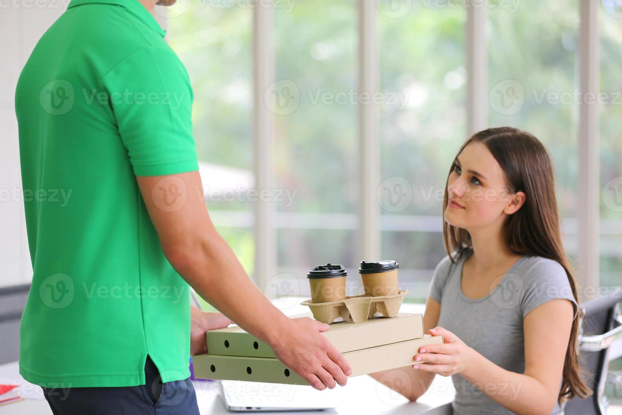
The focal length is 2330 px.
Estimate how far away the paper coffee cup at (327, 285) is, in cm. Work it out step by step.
Edges: (306, 275), (347, 275)
Physical span ≈ 7.6 cm
Span in the image = 347 − 306 = 41 px
Distance = focal length × physical span / span in the image = 2330 × 7.6 / 41 = 431.9 cm
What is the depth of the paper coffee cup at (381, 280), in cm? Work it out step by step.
Edges: (358, 272), (398, 272)
Physical span ≈ 7.6 cm
Span in the image = 398 − 358 = 40 px
Distance = focal length × physical span / span in the image = 2330 × 7.6 / 40 = 442.7 cm
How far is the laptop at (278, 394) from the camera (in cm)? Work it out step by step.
Edges: (221, 394), (338, 394)
Physical span ≈ 23.3 cm
Span in the image = 338 − 221 = 117 px
Distance = focal length × physical span / span in the image = 2330 × 23.3 / 117 = 464.0 cm
